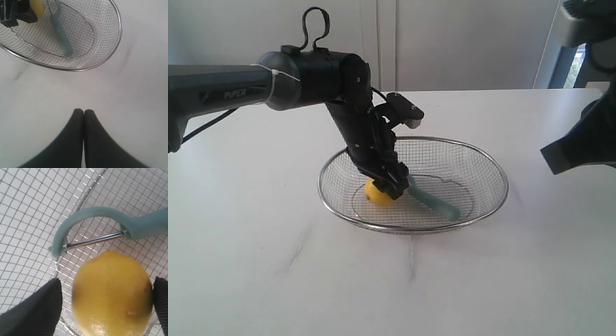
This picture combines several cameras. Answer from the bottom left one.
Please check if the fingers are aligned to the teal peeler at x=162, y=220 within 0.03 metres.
no
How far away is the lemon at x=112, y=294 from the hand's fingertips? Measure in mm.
20 millimetres.
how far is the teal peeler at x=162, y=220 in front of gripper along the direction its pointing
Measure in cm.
It's 2.8 centimetres.
